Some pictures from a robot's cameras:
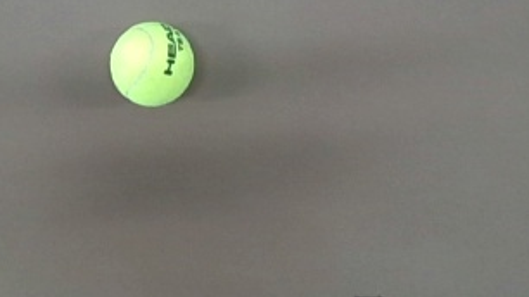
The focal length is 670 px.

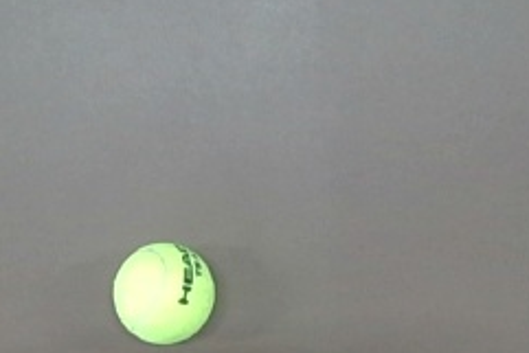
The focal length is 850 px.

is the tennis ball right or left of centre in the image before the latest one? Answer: Left.
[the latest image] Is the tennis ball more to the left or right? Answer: Left.
